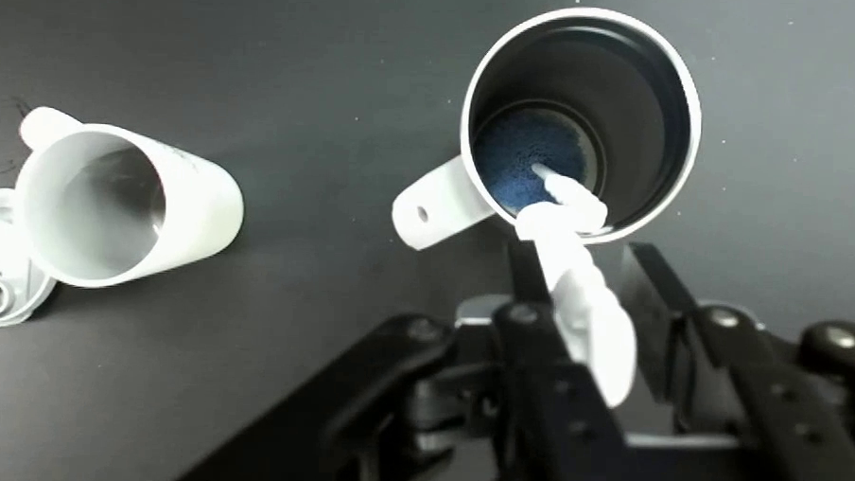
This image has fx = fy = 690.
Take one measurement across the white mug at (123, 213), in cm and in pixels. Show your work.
Real size ≈ 13.0 cm
Edge pixels: (16, 183), (228, 243)
Apparent size = √((228 − 16)² + (243 − 183)²) = 220 px
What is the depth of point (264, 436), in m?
0.093
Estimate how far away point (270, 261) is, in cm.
48.7
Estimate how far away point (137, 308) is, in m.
0.491
